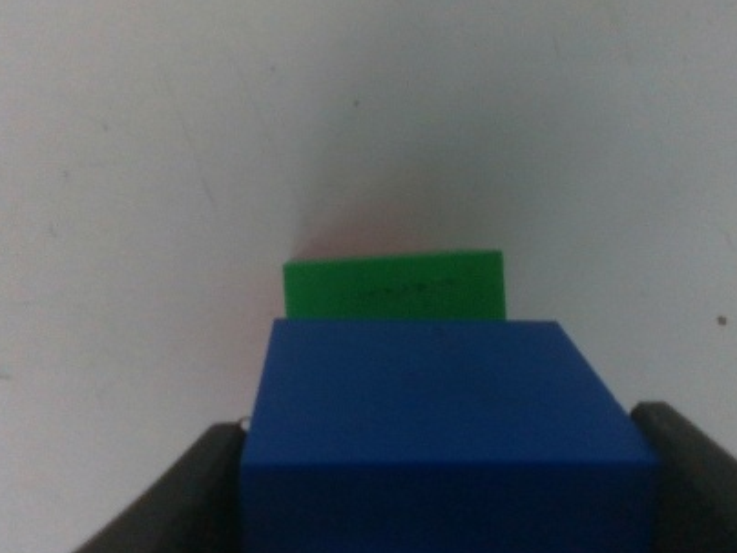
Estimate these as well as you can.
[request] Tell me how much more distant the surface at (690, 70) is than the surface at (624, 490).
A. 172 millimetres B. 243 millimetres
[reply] A
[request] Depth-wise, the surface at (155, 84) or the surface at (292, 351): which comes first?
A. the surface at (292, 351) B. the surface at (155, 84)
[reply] A
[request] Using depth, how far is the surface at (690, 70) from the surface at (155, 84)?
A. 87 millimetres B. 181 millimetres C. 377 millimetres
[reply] B
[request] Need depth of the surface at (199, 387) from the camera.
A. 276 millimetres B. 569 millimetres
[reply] A
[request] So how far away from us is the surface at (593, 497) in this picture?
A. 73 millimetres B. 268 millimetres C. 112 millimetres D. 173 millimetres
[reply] C
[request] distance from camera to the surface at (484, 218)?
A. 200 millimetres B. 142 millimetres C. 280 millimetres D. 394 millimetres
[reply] C
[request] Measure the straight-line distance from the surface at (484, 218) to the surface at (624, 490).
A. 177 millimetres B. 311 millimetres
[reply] A
